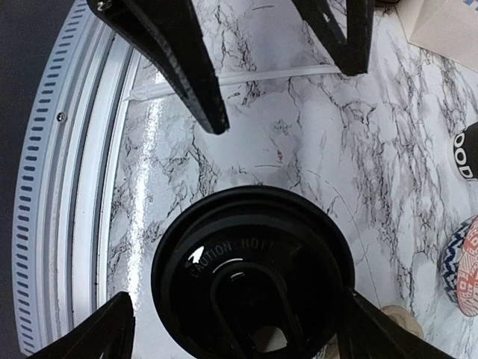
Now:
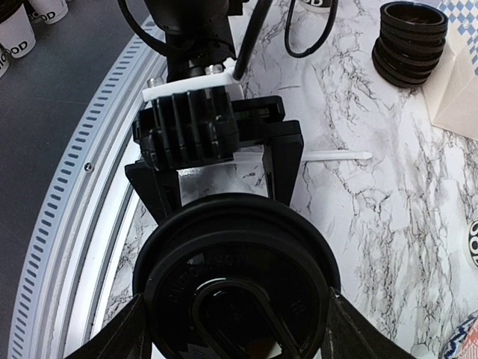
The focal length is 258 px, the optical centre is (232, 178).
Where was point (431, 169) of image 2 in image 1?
[411, 84]
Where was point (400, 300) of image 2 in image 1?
[397, 209]
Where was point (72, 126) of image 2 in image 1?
[35, 81]
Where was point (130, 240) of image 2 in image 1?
[119, 183]
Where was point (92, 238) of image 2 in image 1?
[79, 190]
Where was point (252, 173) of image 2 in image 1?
[236, 93]
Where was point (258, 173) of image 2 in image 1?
[242, 92]
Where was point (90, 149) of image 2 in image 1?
[60, 99]
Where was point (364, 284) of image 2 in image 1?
[362, 195]
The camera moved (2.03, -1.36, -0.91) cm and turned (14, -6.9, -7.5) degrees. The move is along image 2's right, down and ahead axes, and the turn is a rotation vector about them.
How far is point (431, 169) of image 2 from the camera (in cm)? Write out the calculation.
Same point in image 1: (411, 84)
Lens distortion: too large to triangulate
Estimated depth: about 24.8 cm
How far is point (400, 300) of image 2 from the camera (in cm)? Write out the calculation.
Same point in image 1: (397, 209)
Lens distortion: too large to triangulate
Estimated depth: about 19.9 cm
